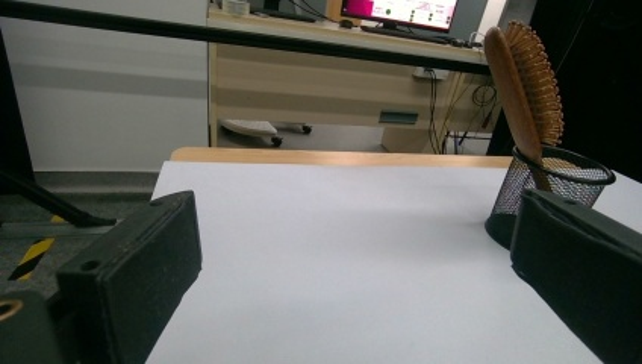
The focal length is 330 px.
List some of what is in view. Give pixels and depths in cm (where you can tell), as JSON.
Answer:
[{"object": "hairbrush", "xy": [524, 84], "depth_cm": 28.6}, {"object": "desk", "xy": [326, 78], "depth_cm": 146.4}, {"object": "cup", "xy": [554, 188]}]

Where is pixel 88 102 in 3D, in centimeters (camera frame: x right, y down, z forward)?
(-88.8, -30.4, 124.3)

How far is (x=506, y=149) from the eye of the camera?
1486 mm

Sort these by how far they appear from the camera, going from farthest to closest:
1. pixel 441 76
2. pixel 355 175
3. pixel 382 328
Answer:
pixel 441 76, pixel 355 175, pixel 382 328

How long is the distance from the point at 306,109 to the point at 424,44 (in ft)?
2.02

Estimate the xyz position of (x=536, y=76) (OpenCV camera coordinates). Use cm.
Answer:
(18.7, -9.2, 28.3)

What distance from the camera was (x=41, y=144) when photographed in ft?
4.20

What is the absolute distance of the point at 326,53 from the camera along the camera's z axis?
3.576 ft

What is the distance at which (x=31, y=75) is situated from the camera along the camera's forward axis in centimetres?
115.8

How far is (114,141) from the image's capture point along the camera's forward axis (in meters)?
1.33

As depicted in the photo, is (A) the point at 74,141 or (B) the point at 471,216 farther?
(A) the point at 74,141

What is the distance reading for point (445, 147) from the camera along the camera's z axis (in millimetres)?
1797

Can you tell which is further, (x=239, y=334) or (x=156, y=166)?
(x=156, y=166)

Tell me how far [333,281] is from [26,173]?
61.18 inches

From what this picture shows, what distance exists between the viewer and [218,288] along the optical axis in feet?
0.81

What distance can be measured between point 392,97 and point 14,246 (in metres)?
1.57

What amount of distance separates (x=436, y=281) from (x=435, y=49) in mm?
1465

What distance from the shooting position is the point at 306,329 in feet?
0.74
